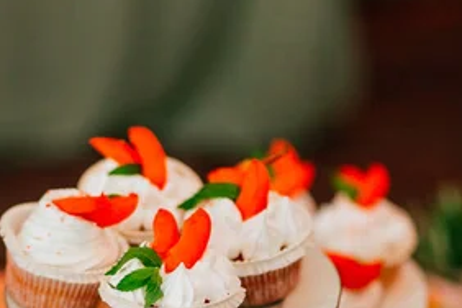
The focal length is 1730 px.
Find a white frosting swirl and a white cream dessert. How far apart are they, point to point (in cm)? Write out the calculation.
White frosting swirl: pixel (189, 282), depth ≈ 84.5 cm
White cream dessert: pixel (63, 249), depth ≈ 87.6 cm
Gap in the image plane ≈ 6.6 cm
Depth gap = 87.6 - 84.5 = 3.1 cm
Distance = sqrt(gap in the image plane^2 + depth gap^2) = sqrt(6.6^2 + 3.1^2) = 7.3 cm
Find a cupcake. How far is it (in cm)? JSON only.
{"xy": [172, 294], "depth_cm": 84.3}
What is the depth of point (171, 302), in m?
0.840
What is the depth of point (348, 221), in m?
1.022
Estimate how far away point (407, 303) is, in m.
1.034
